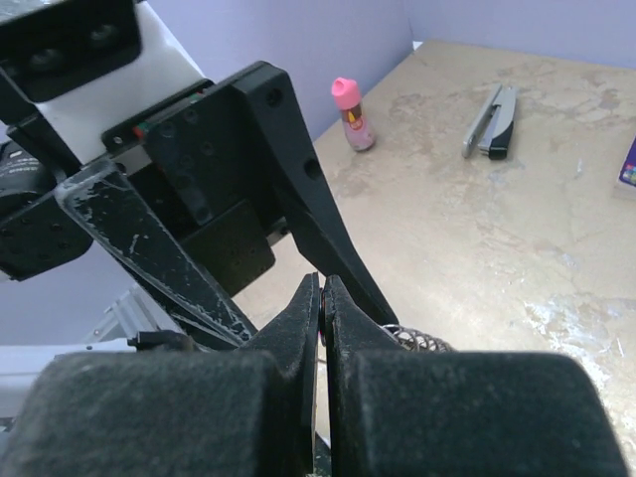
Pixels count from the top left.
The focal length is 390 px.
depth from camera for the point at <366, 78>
Roughly 83cm.
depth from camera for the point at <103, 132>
Roughly 14cm.
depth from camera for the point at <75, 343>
Roughly 66cm.
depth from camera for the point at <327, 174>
Roughly 70cm.
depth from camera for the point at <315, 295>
Roughly 12cm.
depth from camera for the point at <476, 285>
Roughly 48cm.
